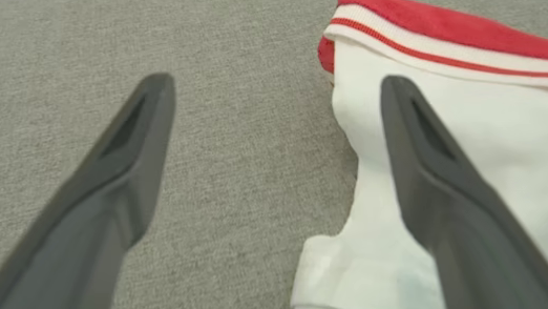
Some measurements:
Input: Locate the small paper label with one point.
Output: Not in the image
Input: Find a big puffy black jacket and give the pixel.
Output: Not found
